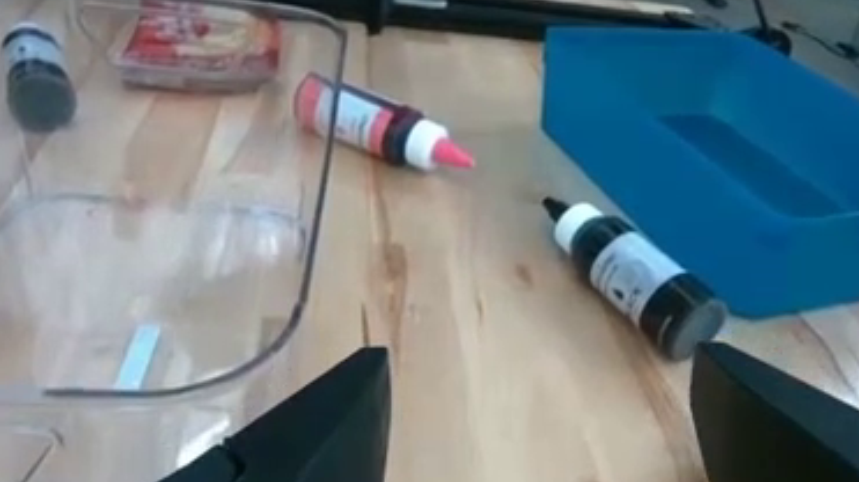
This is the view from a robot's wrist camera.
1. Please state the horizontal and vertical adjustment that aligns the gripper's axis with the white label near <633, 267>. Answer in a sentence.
It's 5.8 cm right and 7.4 cm down in the gripper's frame.
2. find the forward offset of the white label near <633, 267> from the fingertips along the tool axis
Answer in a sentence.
To be level with the white label near <633, 267>, the gripper must still advance 23.8 cm.
